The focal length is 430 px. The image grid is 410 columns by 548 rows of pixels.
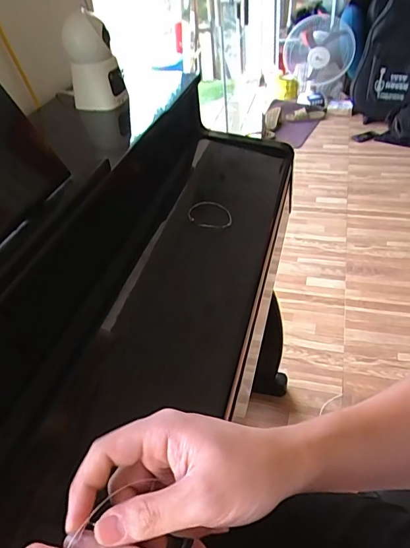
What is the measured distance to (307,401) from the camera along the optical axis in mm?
1219

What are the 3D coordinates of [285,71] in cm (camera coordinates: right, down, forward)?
(42.6, -106.6, 224.8)

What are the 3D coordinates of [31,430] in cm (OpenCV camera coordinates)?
(-50.2, 45.2, 123.2)

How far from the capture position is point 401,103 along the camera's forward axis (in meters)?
2.078

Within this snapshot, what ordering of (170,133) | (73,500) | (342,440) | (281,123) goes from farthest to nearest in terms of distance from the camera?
(281,123)
(170,133)
(342,440)
(73,500)

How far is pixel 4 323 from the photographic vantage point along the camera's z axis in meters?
1.157

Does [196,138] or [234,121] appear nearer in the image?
[196,138]

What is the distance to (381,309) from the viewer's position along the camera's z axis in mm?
1434

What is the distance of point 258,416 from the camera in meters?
1.200

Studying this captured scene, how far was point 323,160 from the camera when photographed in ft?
6.411

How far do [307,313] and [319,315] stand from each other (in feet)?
0.129

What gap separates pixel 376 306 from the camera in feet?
4.728

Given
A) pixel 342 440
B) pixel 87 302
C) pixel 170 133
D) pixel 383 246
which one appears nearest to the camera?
pixel 342 440

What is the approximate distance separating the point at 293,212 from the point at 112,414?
106.2 centimetres

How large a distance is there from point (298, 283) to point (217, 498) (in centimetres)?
135.3

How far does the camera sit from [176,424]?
24.6 centimetres

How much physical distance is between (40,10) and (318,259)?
4.095ft

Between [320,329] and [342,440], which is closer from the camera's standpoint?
[342,440]

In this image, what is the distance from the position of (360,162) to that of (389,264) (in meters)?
0.617

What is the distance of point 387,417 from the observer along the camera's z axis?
0.303m

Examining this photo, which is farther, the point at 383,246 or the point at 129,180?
the point at 383,246

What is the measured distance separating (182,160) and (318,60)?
4.788 ft

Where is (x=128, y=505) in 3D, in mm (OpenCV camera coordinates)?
(-40, 122, 225)
